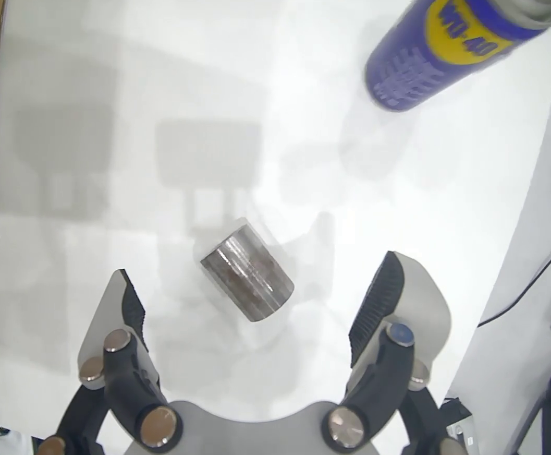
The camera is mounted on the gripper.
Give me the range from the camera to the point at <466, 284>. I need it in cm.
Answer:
18.7
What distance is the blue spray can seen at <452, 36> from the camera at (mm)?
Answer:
98
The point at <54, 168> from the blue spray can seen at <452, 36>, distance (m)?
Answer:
0.229
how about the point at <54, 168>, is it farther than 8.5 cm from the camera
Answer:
Yes.
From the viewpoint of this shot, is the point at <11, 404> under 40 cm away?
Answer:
Yes.
